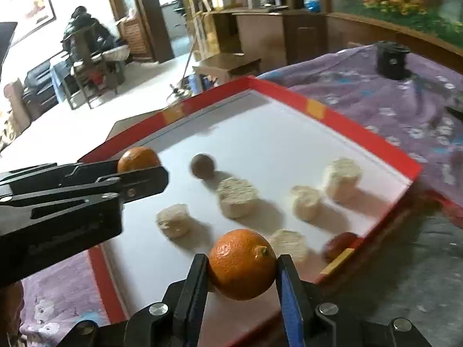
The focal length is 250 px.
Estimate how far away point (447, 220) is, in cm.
15.2
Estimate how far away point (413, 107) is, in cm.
28.0
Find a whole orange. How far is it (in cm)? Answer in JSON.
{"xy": [241, 259], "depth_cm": 10.6}
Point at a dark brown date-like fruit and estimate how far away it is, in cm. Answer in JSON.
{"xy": [337, 244], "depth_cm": 15.6}
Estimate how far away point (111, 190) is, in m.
0.11
